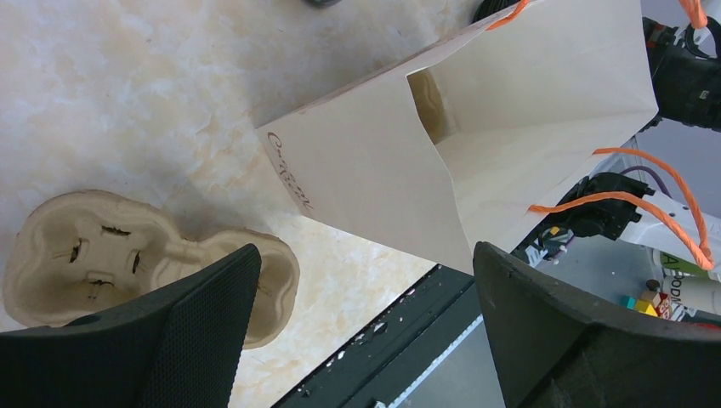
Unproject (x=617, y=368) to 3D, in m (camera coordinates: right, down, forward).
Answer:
(0.044, 0.029, 0.064)

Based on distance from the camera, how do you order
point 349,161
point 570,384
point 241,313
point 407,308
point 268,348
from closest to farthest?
point 570,384, point 241,313, point 349,161, point 268,348, point 407,308

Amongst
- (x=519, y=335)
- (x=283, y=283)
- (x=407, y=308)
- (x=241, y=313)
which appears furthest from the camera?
(x=407, y=308)

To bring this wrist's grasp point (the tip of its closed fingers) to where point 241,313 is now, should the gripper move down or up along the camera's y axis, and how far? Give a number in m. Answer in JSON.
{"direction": "down", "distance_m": 0.018}

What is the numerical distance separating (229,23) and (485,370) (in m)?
0.604

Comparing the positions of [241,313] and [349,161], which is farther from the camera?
[349,161]

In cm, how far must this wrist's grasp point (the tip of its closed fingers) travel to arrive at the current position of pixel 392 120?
7.1

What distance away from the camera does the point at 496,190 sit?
27.8 centimetres

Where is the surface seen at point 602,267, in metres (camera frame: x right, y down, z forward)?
(0.472, 0.127, 0.729)

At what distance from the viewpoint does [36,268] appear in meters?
0.261

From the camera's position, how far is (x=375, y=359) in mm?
491

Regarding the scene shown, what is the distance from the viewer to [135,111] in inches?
13.50

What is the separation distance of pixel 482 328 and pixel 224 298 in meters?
0.551

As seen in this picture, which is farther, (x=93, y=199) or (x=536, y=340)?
(x=93, y=199)

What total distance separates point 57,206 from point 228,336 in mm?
235

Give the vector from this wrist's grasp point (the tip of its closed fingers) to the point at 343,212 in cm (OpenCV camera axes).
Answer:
(-1.9, -1.3, 15.6)

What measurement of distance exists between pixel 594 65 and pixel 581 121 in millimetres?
47

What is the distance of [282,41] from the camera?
403 millimetres

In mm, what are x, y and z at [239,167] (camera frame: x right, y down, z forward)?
(-136, -40, 392)

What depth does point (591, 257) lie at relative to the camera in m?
0.707

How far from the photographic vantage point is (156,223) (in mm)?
293

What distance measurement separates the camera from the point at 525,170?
0.284 meters

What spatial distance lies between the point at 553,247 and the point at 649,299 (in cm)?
33.6

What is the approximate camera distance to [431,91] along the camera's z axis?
451 mm

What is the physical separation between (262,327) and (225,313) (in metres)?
0.259

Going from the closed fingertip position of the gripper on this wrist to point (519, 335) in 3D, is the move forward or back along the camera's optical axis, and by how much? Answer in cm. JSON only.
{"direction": "back", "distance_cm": 4.5}

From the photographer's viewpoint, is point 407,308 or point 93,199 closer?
point 93,199
